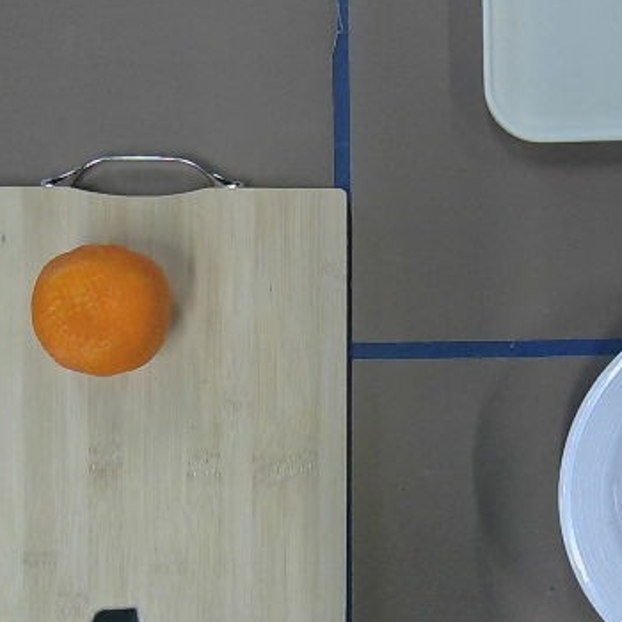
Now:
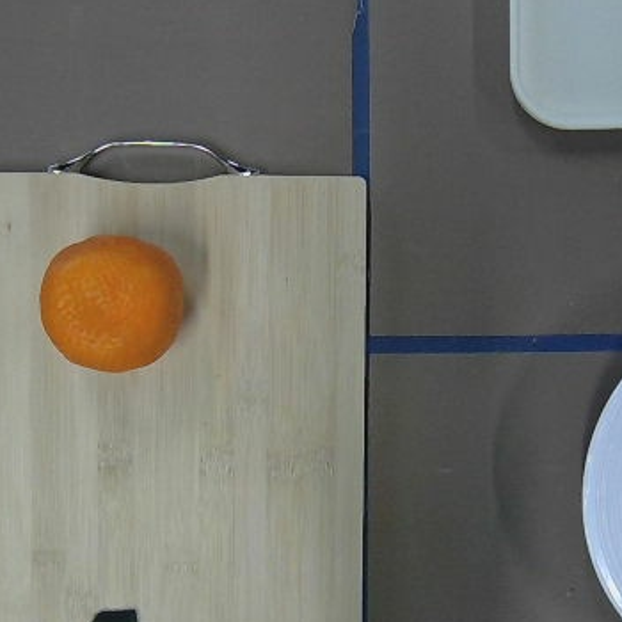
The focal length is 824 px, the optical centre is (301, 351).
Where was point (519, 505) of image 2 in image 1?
[499, 506]
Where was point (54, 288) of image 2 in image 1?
[44, 295]
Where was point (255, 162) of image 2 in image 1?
[239, 175]
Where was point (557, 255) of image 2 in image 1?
[532, 262]
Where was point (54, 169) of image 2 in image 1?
[47, 183]
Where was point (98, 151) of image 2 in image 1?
[89, 166]
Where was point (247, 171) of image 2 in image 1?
[233, 184]
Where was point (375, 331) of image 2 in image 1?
[357, 337]
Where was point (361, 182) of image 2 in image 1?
[342, 194]
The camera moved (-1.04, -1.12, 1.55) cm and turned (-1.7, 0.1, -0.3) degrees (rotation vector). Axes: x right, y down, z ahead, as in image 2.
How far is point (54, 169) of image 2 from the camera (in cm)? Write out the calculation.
Same point in image 1: (47, 183)
Lens distortion: small
Corrected for the turn = (47, 183) rotated by (1.7, -0.1, 0.3) degrees = (45, 156)
Disparity in y = 156 − 169 = -13 px
Pixels from centre = 156 − 351 = -195 px
Depth = (focal length × move down − pixels from centre × move ahead) / disparity = (824 × (-1.12) − (-195) × 1.55) / (-13) = (-922.88 − (-302.25)) / (-13) = -620.63 / (-13) = 47.7 cm
